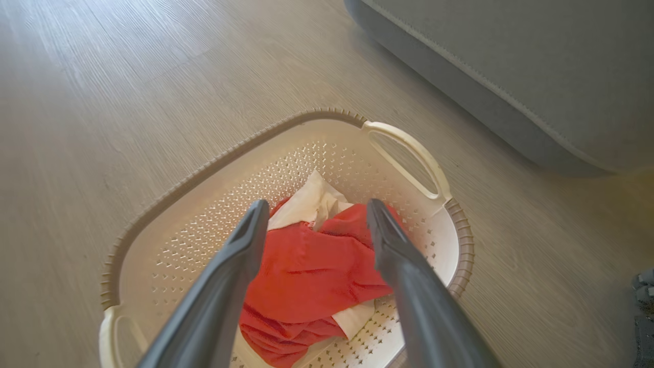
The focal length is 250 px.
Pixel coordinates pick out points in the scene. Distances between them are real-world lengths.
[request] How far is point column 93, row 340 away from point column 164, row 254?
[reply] 8.2 inches.
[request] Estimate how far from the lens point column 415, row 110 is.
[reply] 19.4 inches.
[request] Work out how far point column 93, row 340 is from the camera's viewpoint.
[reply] 12.3 inches.
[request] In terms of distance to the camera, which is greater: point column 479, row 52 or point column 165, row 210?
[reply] Point column 479, row 52.
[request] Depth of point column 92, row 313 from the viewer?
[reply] 12.8 inches.
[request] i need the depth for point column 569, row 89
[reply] 10.6 inches.
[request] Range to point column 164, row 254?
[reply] 9.9 inches.
